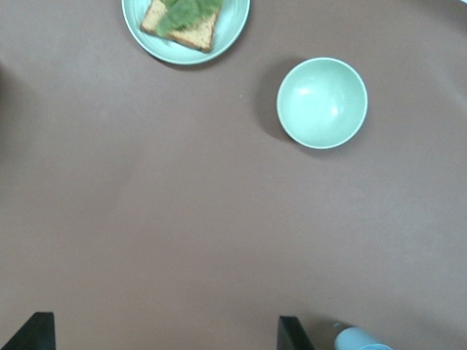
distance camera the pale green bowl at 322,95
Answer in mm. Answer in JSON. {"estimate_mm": 601}
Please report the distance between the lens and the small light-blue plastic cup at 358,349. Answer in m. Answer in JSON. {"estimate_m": 0.577}
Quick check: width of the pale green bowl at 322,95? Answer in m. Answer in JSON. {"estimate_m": 0.132}
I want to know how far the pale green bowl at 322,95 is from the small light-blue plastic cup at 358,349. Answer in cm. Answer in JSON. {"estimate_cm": 39.9}
